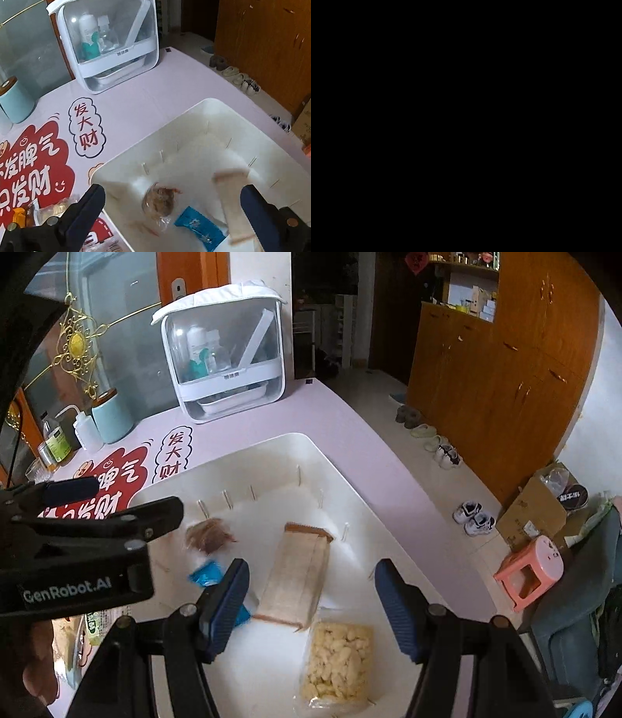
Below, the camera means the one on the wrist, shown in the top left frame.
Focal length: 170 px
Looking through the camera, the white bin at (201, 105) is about 27.5 cm away.
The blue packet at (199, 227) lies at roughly 19.8 cm from the camera.
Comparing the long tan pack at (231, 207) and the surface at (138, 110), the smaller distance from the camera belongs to the long tan pack at (231, 207).
